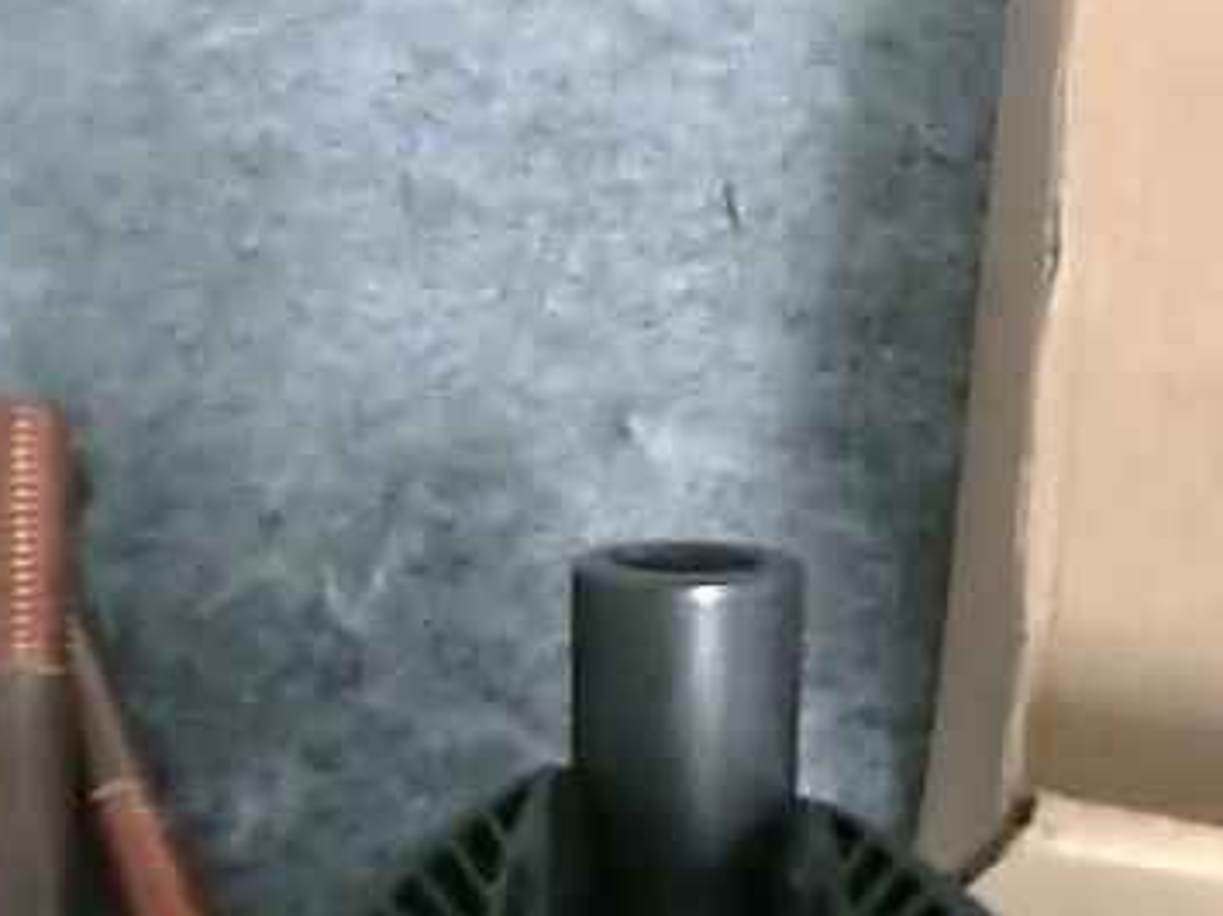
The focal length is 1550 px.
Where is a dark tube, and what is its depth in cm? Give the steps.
Position in the image: (683, 625)
Opposite edges: (577, 779), (797, 779)
Span in the image = 797 − 577 = 220 px
Actual span ≈ 1.8 cm
Distance from the camera = focal length × actual span ÷ span in the image = 1550 × 1.8 ÷ 220 = 12.7 cm
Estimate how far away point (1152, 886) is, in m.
0.133
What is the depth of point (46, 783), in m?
0.164
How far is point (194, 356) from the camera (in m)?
0.195
